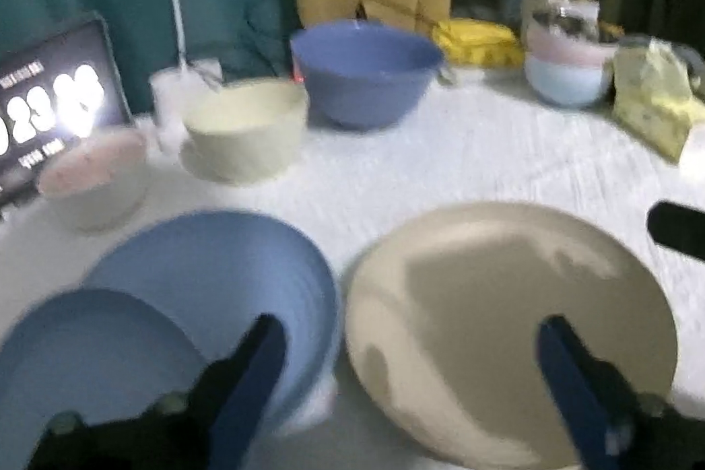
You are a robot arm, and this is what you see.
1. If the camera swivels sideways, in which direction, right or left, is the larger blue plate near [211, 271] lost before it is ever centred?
right
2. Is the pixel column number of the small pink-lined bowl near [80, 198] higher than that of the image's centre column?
no
